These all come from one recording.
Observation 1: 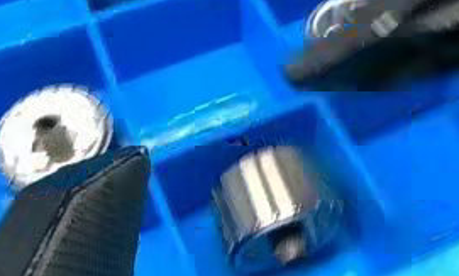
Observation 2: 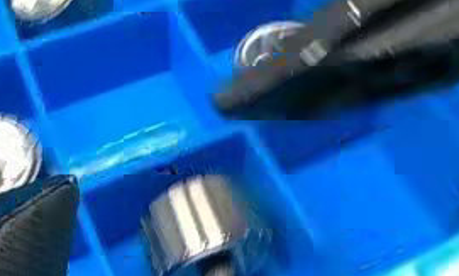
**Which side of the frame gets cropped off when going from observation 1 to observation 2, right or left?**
Left.

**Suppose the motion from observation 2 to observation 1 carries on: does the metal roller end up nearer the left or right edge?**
Right.

